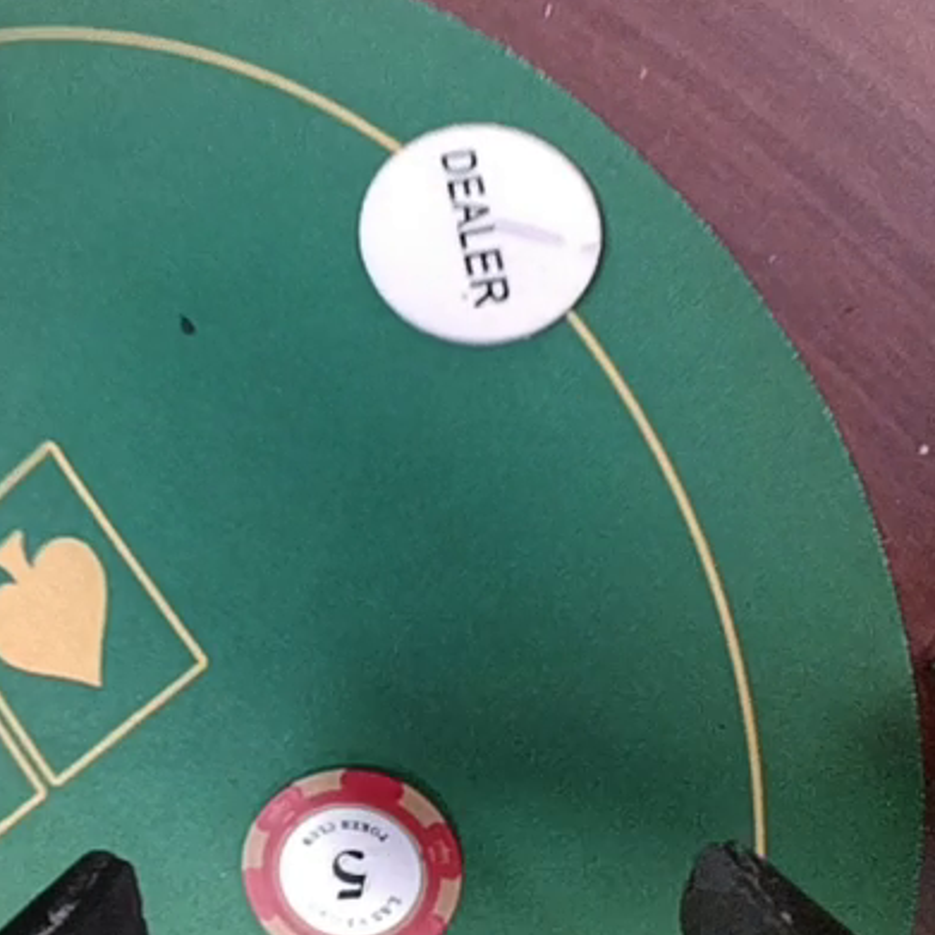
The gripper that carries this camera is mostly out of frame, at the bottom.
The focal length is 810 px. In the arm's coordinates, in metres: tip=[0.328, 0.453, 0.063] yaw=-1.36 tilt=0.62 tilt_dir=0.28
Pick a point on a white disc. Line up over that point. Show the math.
White disc: at (477, 221)
Spot straight below the gripper: (426, 823)
Error right in the image ≈ 0.013 m
Error up in the image ≈ 0.113 m
Image right, in the arm's axes = (cos(yaw), sin(yaw)) = (cos(-1.36), sin(-1.36)) = (0.209, -0.978)
Image up, in the arm's axes = (-sin(yaw), cos(yaw)) = (0.978, 0.209)
Move = error right × image right + error up × image up = 0.013 × (0.209, -0.978) + 0.113 × (0.978, 0.209) = (0.113, 0.011) m
Target = tip + move = (0.328, 0.453) + (0.113, 0.011) = (0.441, 0.464) m
Distance to move = √(0.113² + 0.011²) = 0.114 m
Lined up before the move (within 0.02 m)? 0.114 ≥ 0.02, so no
